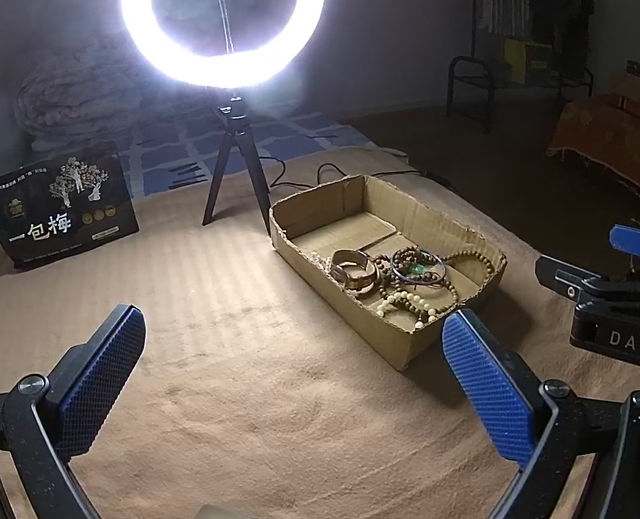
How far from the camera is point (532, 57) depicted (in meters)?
1.67

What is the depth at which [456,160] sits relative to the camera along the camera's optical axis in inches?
57.56

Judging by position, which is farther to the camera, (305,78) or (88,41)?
(305,78)

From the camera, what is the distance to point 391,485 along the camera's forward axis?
24.7 centimetres

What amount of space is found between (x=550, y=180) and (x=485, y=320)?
4.276 ft

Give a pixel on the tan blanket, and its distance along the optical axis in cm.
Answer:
(266, 394), 31.8 cm

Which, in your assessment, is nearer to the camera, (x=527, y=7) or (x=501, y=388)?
(x=501, y=388)

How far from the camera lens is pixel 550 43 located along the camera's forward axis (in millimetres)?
1702

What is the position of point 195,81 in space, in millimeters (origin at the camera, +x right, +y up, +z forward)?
(-159, 227, 403)

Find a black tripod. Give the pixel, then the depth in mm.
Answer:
(239,122), 464 mm

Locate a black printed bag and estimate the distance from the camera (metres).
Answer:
(61, 212), 0.442 metres

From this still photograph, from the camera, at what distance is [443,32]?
1659mm

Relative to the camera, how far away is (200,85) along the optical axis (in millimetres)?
409

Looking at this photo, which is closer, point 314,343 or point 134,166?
point 314,343

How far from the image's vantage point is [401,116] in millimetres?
1903

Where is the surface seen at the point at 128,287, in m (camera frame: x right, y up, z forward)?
(-0.249, -0.043, 0.427)

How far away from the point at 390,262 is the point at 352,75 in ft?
5.21

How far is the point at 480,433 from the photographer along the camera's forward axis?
27.5 centimetres

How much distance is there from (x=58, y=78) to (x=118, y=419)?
3.524 ft

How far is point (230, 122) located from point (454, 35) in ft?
6.13
